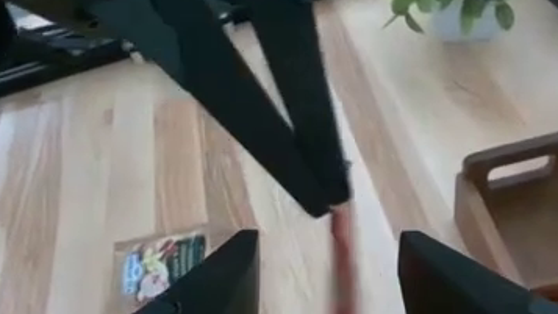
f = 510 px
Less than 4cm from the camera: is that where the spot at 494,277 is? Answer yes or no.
no
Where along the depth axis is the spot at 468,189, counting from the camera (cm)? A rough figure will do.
about 31cm
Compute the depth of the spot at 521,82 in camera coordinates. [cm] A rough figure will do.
about 42cm
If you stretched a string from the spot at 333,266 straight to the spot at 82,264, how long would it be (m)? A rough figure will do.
about 0.20m
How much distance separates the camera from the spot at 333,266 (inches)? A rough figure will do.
about 14in
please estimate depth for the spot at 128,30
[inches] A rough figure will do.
about 4in
